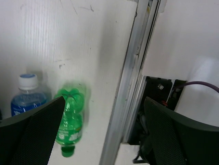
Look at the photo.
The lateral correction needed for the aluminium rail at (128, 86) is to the right.
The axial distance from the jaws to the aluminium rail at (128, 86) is 0.115 m.
